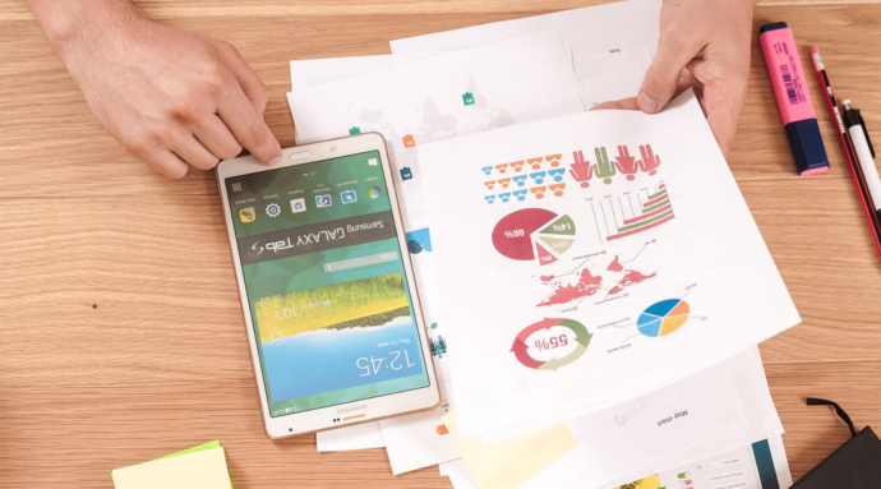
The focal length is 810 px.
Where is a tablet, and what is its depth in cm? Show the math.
Location: (327, 286)
Edges: (299, 146), (355, 421)
Size in the image = sqrt((355 - 299)^2 + (421 - 146)^2) = 281 px
True size: about 20.7 cm
Depth = focal length * true size / size in the image = 810 * 20.7 / 281 = 59.7 cm
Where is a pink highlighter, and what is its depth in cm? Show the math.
Location: (793, 97)
Edges: (771, 24), (815, 173)
Size in the image = sqrt((815 - 771)^2 + (173 - 24)^2) = 155 px
True size: about 12.3 cm
Depth = focal length * true size / size in the image = 810 * 12.3 / 155 = 64.3 cm
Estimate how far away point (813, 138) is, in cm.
64.0
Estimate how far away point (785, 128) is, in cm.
65.3
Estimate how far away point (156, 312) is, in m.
0.601
